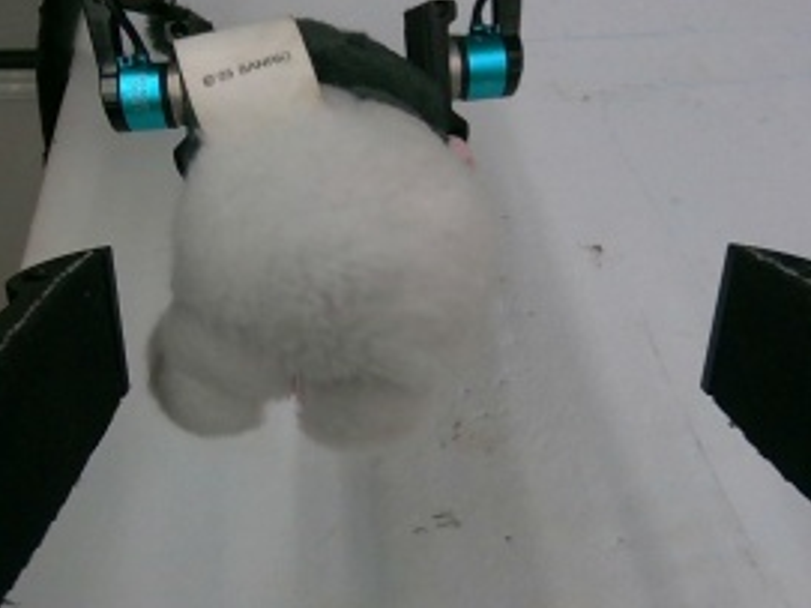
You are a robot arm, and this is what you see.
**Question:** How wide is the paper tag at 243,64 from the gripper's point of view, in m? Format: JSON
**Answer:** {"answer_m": 0.017}

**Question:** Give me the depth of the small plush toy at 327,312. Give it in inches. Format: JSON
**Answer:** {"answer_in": 3.2}

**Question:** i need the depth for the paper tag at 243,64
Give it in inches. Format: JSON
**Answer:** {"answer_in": 3.5}

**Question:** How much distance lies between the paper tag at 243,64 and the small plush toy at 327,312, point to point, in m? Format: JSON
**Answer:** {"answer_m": 0.036}

